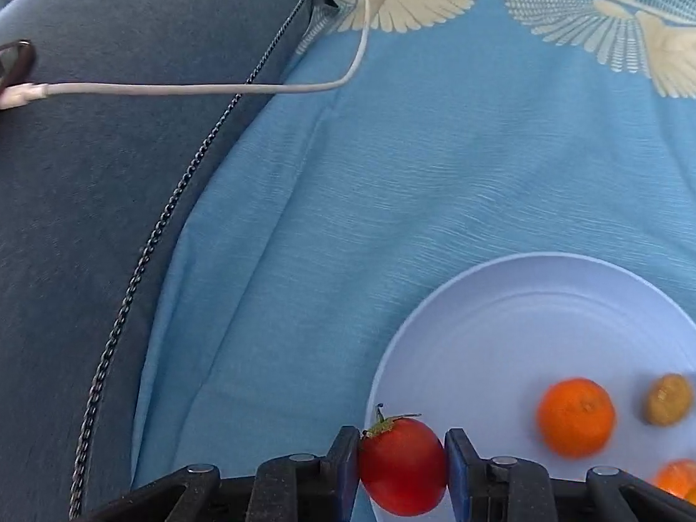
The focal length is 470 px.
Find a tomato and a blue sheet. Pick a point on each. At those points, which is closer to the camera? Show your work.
Tomato: pixel (402, 459), depth ≈ 13.2 cm
Blue sheet: pixel (475, 141), depth ≈ 29.9 cm
Comparison: 13.2 < 29.9
Closer to the camera: tomato
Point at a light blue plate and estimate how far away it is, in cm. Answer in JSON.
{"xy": [517, 324], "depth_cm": 23.4}
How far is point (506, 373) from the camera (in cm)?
22.6
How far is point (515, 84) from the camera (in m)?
0.328
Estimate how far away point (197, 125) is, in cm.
24.3
